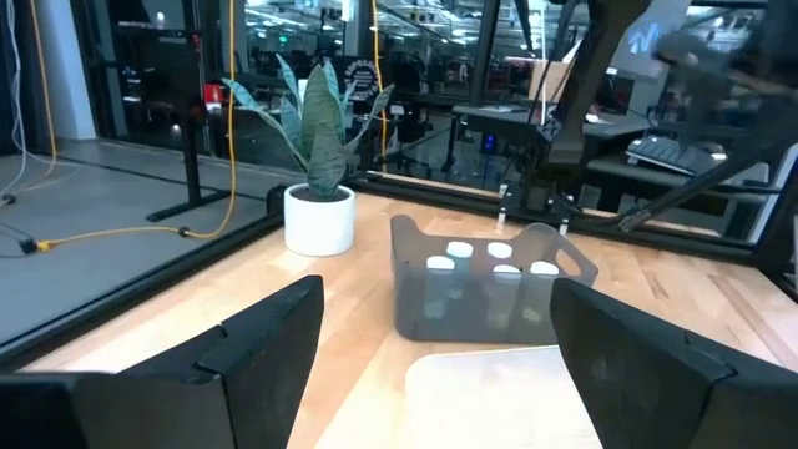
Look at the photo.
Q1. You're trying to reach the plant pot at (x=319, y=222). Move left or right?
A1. left

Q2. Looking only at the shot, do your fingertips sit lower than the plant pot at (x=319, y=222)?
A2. yep

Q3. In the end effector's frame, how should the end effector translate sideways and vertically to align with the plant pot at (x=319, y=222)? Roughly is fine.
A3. 0.12 metres left, 0.12 metres down

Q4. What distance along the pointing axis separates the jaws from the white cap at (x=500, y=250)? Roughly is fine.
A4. 0.32 metres

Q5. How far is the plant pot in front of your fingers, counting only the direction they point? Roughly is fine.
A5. 0.41 metres

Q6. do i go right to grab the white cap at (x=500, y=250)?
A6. yep

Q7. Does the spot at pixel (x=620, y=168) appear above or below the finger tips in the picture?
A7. above

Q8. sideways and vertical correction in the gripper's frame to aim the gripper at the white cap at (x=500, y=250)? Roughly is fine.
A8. 0.10 metres right, 0.12 metres down

